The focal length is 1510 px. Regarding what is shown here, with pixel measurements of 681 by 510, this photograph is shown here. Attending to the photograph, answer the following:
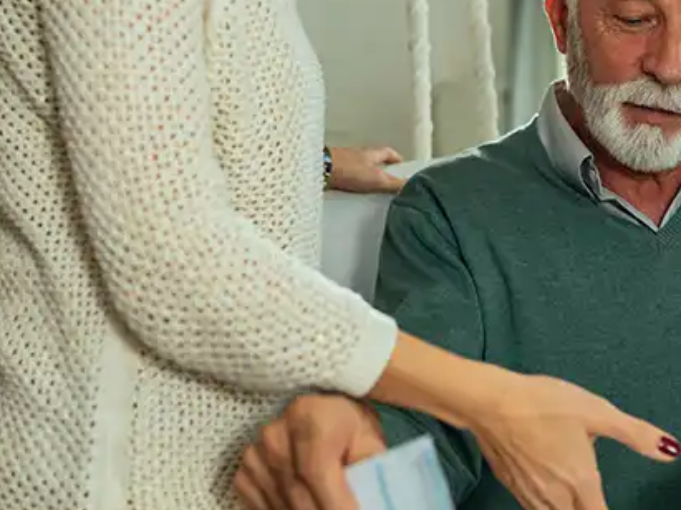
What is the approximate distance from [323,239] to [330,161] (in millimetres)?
97

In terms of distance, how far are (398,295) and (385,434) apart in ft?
0.98

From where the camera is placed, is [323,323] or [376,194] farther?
[376,194]

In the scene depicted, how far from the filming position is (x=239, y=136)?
3.10 feet

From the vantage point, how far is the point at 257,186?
3.16 ft

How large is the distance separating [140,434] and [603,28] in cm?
76

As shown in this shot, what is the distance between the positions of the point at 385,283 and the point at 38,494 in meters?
0.61

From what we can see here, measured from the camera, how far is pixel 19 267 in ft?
3.21

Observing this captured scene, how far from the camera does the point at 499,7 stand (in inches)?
138

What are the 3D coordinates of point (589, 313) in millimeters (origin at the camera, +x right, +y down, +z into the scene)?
(239, 56, 1458)

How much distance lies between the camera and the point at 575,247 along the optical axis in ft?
4.85

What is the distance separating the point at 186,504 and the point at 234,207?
20 centimetres

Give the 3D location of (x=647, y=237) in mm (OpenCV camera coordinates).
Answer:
(302, -17, 1485)

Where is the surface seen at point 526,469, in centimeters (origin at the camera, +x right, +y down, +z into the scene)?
(11, 12, 89)

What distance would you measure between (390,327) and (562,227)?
64 centimetres

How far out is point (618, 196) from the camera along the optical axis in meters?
1.51

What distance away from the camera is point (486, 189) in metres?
1.52

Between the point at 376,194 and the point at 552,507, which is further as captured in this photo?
the point at 376,194

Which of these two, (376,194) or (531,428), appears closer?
(531,428)

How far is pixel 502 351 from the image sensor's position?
4.82ft

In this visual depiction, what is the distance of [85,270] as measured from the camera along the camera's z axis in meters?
0.95
